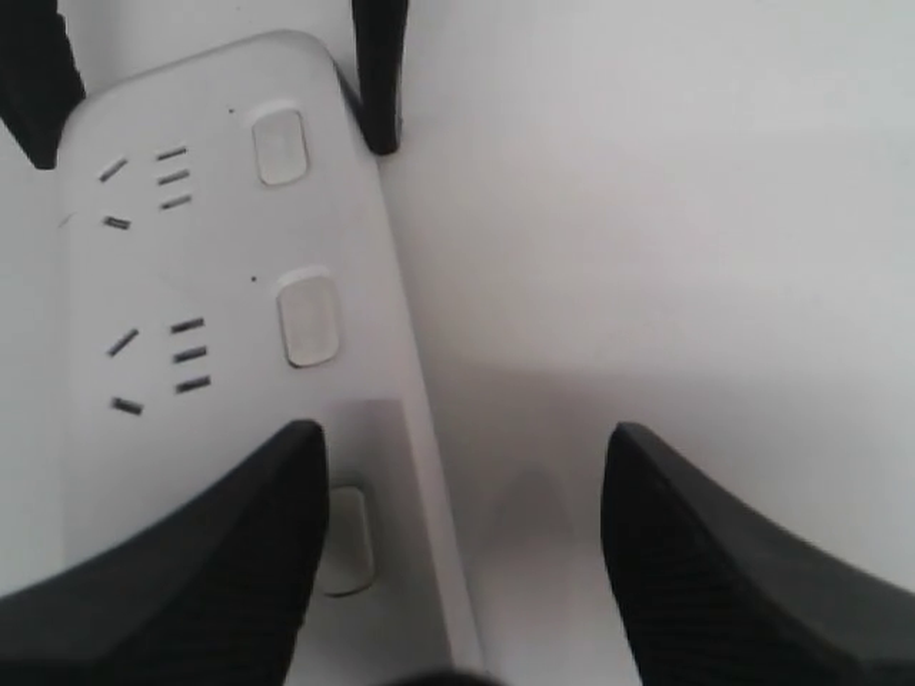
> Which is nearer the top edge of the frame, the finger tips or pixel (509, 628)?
The finger tips are nearer the top of the frame than pixel (509, 628).
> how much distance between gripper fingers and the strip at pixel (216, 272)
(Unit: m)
About 0.071 m straight-line.
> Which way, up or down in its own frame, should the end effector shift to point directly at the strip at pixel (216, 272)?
Go up.
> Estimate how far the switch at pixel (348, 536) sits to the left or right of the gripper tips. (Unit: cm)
My estimate is 2.0 cm left.
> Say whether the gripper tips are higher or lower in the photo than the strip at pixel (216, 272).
In the photo, the gripper tips appear lower than the strip at pixel (216, 272).
